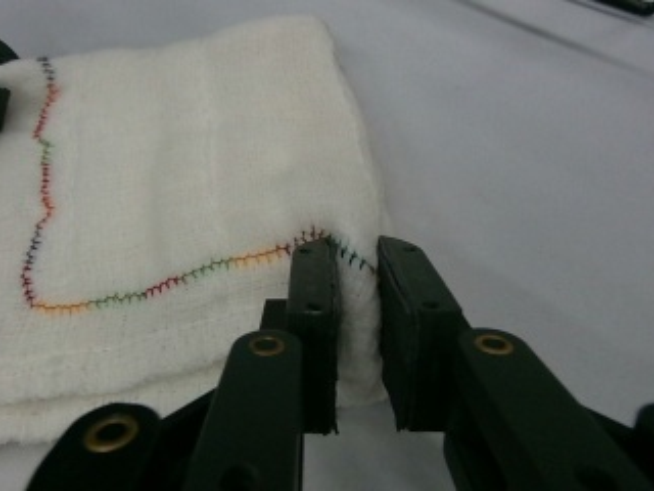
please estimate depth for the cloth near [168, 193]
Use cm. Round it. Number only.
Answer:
12
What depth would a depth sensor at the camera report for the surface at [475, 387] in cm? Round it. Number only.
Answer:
6
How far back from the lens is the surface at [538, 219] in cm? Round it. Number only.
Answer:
13
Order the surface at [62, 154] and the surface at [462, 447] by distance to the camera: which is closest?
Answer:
surface at [462, 447]
